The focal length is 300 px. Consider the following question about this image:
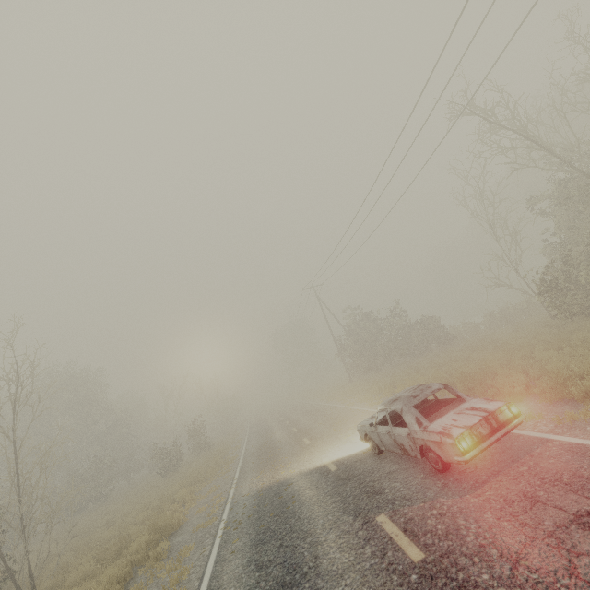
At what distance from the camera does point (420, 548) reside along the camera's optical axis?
4215mm

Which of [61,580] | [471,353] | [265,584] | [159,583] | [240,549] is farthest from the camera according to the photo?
[471,353]

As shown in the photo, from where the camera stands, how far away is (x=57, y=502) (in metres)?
12.0

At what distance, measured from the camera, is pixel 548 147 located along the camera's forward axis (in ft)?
40.2

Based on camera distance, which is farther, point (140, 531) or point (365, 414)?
point (365, 414)

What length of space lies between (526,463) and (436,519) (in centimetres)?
196

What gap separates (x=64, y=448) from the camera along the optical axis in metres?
27.1

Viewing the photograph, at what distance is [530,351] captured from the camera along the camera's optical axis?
12359 mm

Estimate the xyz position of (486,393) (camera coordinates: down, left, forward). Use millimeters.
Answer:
(3336, -6500, 10023)

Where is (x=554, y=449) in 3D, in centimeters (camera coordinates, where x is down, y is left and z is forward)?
(274, -460, 523)

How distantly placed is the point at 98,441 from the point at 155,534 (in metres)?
25.0

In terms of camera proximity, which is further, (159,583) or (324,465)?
(324,465)

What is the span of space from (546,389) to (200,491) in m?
15.5

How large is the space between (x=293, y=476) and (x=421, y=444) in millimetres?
5502

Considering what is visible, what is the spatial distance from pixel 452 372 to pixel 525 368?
16.5 feet

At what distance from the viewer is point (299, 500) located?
7.79 m

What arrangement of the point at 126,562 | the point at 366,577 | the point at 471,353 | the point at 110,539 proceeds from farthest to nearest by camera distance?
the point at 471,353
the point at 110,539
the point at 126,562
the point at 366,577

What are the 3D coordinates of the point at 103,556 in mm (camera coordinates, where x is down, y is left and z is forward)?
(9164, 6707, 10344)

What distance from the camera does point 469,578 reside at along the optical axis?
3424mm

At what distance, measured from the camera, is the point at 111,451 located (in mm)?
28781

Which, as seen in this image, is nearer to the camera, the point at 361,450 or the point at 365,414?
the point at 361,450

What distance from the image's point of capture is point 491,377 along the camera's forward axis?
10688mm
